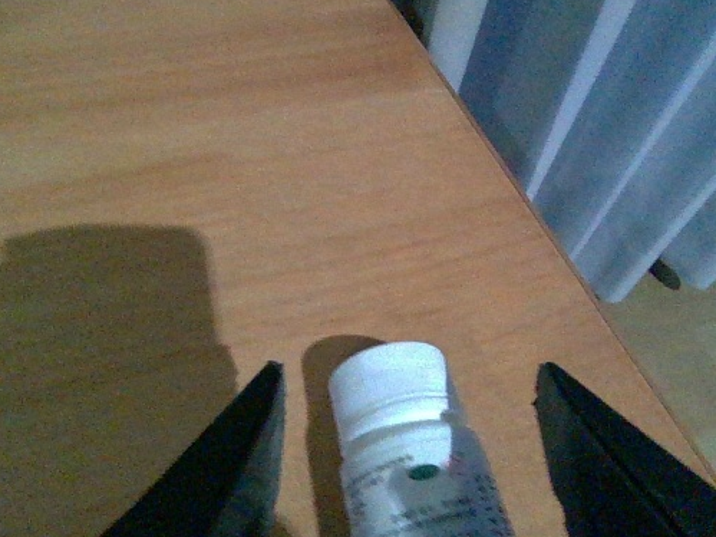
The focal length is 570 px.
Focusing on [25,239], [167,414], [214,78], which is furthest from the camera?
[214,78]

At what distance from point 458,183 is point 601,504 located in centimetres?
13.0

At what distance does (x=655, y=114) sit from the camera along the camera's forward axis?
0.463 metres

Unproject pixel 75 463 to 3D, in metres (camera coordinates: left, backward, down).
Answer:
(0.064, -0.130, 0.044)

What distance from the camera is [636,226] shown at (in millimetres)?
668

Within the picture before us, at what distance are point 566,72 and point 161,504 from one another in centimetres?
39.2

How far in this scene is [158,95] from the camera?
0.673 feet

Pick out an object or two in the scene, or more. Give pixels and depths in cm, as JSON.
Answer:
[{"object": "medicine bottle", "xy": [411, 470], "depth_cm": 10.4}]

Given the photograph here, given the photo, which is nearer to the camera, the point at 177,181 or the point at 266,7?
the point at 177,181

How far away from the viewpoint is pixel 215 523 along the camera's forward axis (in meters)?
0.068

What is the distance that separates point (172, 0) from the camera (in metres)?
0.242

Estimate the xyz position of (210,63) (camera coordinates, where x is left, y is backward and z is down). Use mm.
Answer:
(57, -220, -79)

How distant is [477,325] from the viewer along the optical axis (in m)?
0.160

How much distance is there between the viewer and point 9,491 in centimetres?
12.5

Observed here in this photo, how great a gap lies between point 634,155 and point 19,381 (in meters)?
0.501

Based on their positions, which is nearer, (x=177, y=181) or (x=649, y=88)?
(x=177, y=181)

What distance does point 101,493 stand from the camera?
12.7cm

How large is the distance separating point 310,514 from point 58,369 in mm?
72
